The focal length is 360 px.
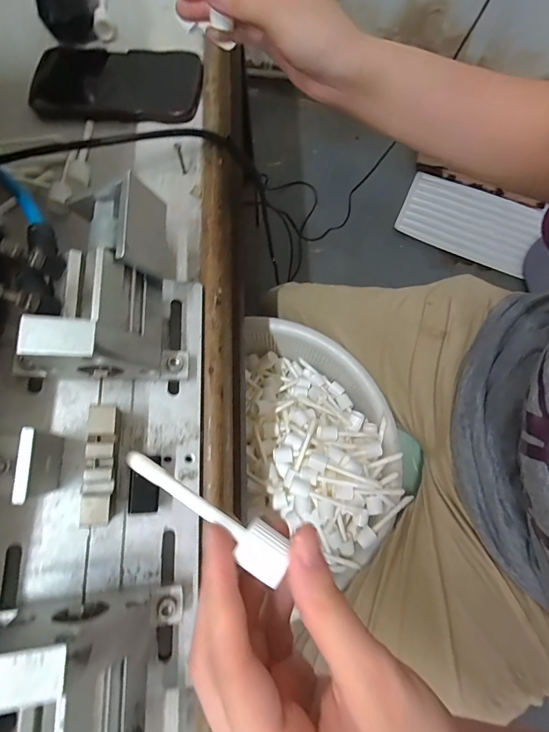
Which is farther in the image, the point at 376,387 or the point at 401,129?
the point at 376,387

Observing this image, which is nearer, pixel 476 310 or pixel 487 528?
pixel 487 528

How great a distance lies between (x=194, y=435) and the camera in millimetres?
264

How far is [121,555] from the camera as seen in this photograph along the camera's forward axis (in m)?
0.235

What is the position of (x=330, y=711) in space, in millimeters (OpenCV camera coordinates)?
(19, 119, 123)

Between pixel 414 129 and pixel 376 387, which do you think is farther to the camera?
pixel 376 387

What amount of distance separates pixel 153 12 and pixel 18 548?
1.731 feet

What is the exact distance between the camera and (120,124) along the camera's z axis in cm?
35.4

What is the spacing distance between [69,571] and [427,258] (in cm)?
119.2

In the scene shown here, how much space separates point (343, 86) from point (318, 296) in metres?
0.244

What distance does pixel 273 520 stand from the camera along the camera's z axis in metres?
0.439

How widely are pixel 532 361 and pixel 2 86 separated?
0.593m

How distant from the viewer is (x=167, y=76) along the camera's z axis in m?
0.358

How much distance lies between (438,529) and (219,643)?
0.319 m

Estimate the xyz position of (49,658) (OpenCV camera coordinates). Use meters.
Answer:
(-0.099, 0.130, 0.158)

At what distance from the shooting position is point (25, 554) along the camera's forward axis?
0.218m

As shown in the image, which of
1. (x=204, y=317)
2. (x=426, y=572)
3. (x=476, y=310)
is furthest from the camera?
(x=476, y=310)

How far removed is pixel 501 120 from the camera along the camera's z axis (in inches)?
10.96

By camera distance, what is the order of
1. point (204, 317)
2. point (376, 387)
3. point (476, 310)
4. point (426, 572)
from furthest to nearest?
point (376, 387), point (476, 310), point (426, 572), point (204, 317)

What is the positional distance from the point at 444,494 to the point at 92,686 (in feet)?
1.121

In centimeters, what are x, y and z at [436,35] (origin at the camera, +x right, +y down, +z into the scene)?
(48.0, -98.1, 105.4)

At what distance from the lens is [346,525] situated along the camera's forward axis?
0.437 meters

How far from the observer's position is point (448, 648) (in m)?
0.296
